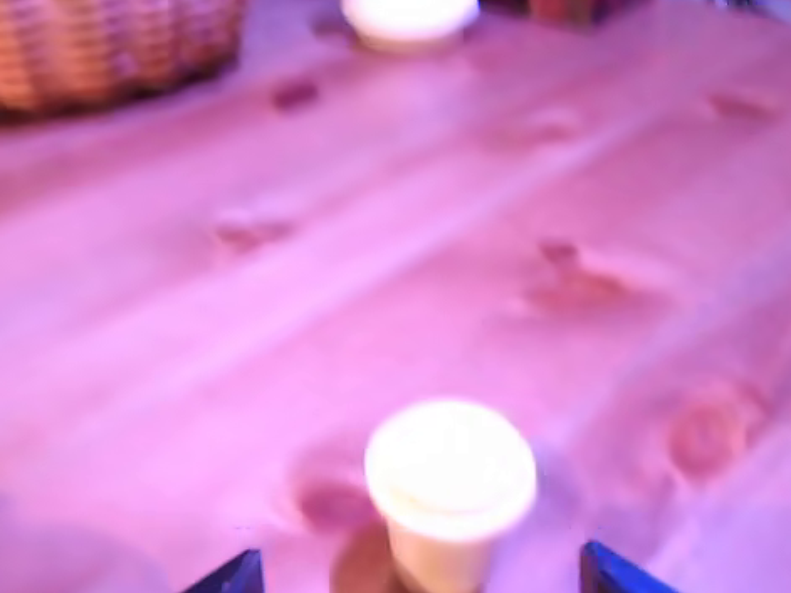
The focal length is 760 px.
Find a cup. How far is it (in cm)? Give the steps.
Location: (447, 466)
Opposite edges: (366, 451), (506, 532)
Size in pixels = sqrt((506 - 366)^2 + (532 - 451)^2) = 162 px
Real size: about 3.4 cm
Depth = focal length * real size / size in pixels = 760 * 3.4 / 162 = 16.0 cm
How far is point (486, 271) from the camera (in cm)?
28.7
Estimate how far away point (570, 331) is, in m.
0.26
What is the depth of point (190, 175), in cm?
34.3
